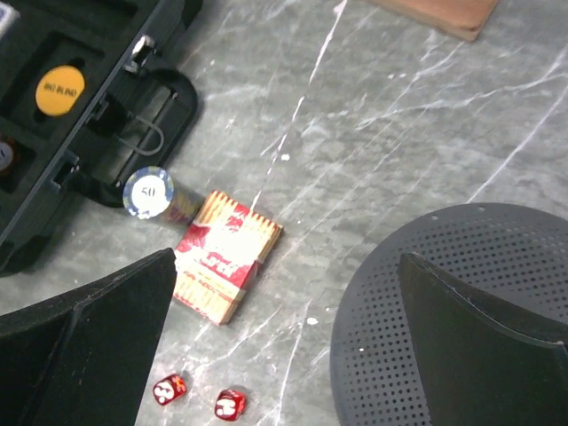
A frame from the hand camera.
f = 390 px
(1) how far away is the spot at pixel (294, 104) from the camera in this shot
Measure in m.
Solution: 0.356 metres from the camera.
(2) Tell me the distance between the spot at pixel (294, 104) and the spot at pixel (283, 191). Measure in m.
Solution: 0.084 metres or so.
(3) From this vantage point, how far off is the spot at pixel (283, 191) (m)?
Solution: Roughly 0.338 metres from the viewpoint.
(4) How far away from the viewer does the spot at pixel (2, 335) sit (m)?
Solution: Looks like 0.069 metres.
